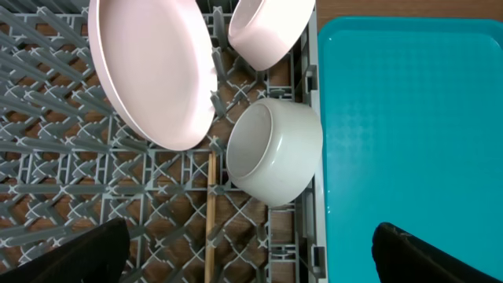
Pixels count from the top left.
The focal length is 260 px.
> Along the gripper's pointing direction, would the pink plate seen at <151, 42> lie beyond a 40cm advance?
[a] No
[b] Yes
[a]
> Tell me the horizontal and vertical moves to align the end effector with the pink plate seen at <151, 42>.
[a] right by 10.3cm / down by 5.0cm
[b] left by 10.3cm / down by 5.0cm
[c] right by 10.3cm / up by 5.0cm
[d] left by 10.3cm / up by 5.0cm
[d]
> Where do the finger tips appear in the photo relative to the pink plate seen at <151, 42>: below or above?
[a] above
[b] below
[b]
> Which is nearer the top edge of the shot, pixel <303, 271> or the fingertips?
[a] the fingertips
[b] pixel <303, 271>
[a]
